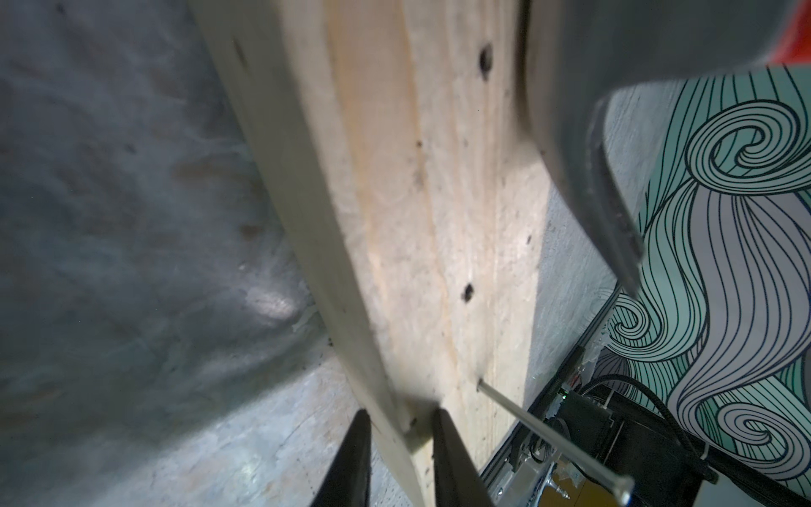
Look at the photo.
Depth aside, aligning with the wooden block seen at 376,94 needs a move of 0.4 cm to the left and 9.0 cm up.
